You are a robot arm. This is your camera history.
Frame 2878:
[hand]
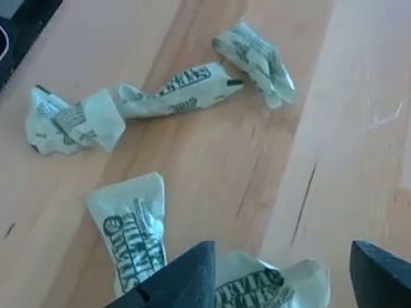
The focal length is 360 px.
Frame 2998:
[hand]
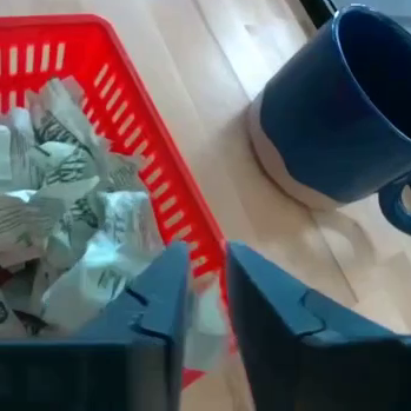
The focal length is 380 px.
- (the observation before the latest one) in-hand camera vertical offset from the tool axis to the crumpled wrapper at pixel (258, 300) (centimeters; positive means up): -2.0
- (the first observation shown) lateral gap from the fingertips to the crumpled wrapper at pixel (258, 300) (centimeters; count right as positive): -1.0
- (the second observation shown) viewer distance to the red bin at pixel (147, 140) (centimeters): 16.8
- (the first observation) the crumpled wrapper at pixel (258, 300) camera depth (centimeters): 12.4
